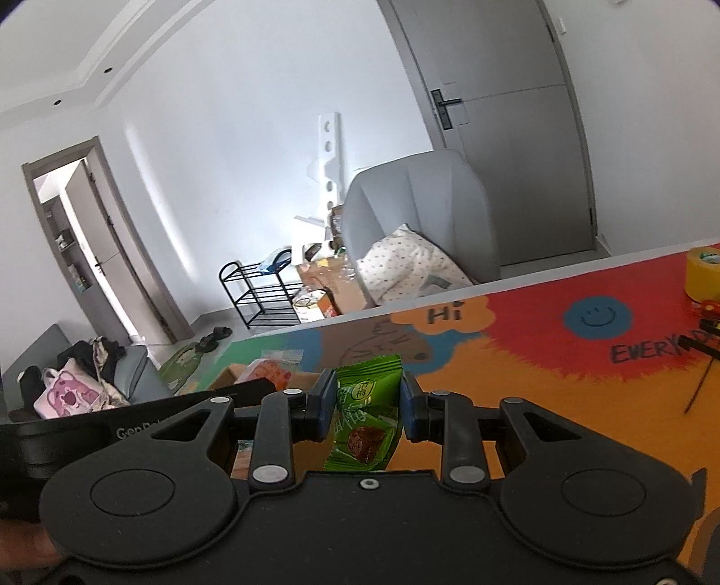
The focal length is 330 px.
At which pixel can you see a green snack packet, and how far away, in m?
(367, 419), 0.115 m

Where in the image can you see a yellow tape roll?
(702, 275)

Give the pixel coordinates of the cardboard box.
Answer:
[230, 376]

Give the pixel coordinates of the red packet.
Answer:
(270, 371)

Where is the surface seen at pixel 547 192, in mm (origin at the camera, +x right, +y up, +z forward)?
(1022, 604, 1676)

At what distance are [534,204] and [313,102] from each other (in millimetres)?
1415

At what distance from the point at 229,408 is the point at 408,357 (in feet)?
1.204

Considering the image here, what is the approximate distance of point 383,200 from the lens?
1055 mm

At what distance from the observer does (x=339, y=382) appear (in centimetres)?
12.8

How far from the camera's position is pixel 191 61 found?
5.460 feet

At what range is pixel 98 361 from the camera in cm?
136.3

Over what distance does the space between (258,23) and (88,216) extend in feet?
7.591

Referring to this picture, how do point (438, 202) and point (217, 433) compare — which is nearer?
point (217, 433)

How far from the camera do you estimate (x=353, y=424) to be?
0.115 meters

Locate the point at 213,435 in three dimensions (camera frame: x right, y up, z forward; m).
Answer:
(-0.037, -0.032, 0.069)

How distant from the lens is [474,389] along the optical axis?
0.346 m

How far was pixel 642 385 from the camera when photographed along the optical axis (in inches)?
9.72

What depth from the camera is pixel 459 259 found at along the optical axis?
3.341 feet

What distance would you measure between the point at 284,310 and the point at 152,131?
1818 mm

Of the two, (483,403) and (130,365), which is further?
(130,365)

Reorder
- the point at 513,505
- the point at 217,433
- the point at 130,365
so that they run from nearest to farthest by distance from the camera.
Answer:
the point at 513,505
the point at 217,433
the point at 130,365
